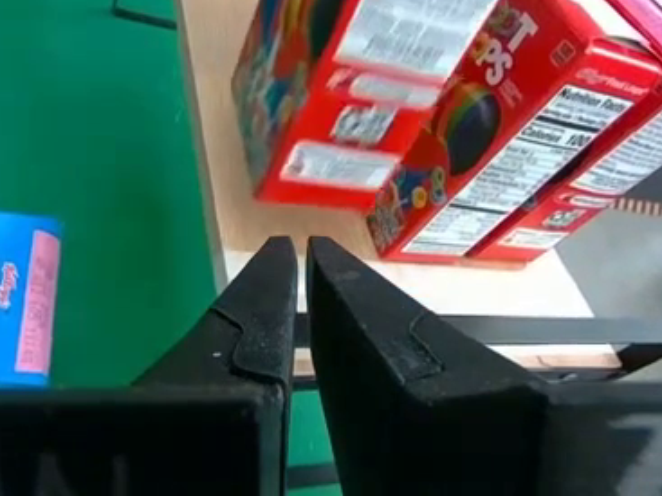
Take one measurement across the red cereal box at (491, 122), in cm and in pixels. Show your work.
Actual size ≈ 12.4 cm
Opposite edges: (374, 240), (608, 6)
Size in pixels = √((608 - 374)² + (240 - 6)²) = 331 px
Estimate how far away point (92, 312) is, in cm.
34.3
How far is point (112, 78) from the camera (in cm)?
48.2
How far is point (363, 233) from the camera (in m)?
0.260
